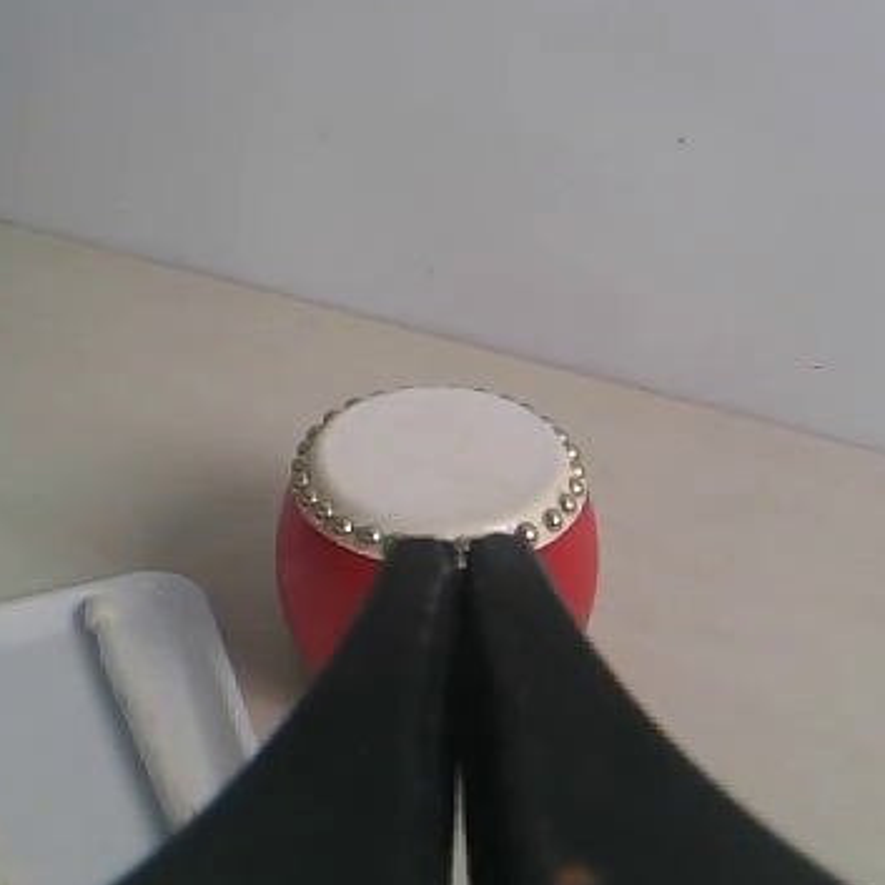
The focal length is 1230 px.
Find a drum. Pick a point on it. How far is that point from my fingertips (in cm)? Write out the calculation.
Where the fingertips would meet: pixel (467, 631), depth ≈ 12.0 cm
Drum: pixel (457, 465), depth ≈ 51.5 cm
Ahead = object depth − fingertip depth = 51.5 − 12.0 = 39.5 cm
Right of the fingertips ≈ 0.1 cm
Down from the fingertips ≈ 4.2 cm
Total distance = √(ahead² + right² + down²) = √(39.5² + 0.1² + 4.2²) = 39.7 cm
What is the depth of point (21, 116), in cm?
92.1
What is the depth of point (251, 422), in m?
0.71
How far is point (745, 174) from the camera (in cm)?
68.9
